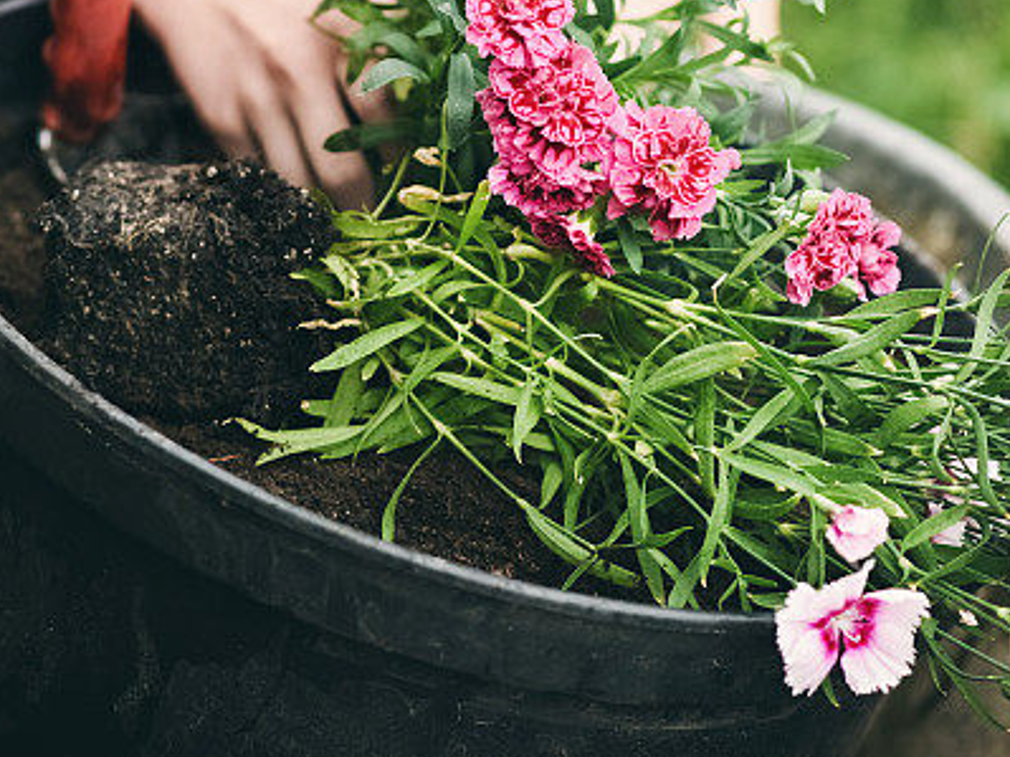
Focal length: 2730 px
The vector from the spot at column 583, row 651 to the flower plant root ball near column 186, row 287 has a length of 17.9 cm.
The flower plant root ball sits 87.9 cm from the camera.
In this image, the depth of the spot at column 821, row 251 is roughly 87.4 cm.
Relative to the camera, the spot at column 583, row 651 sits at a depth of 81.6 cm.
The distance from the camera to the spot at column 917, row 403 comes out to 85.2 cm.
